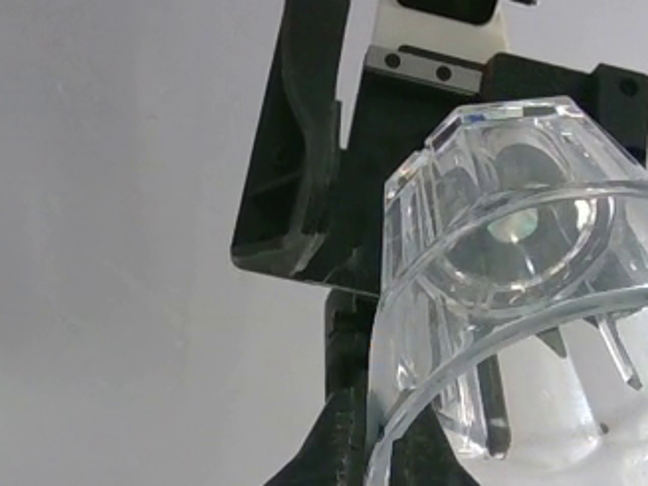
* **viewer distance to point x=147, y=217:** 77.7cm
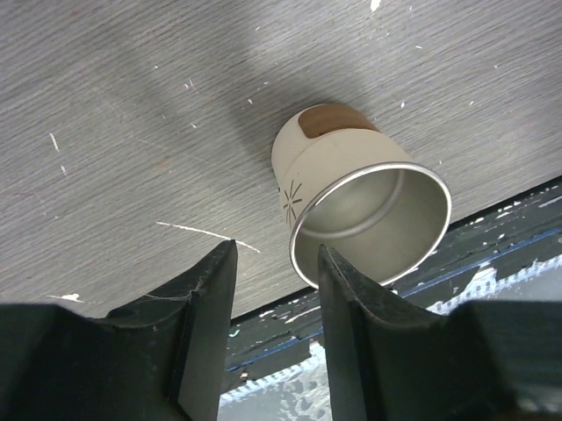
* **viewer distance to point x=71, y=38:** 15.5cm
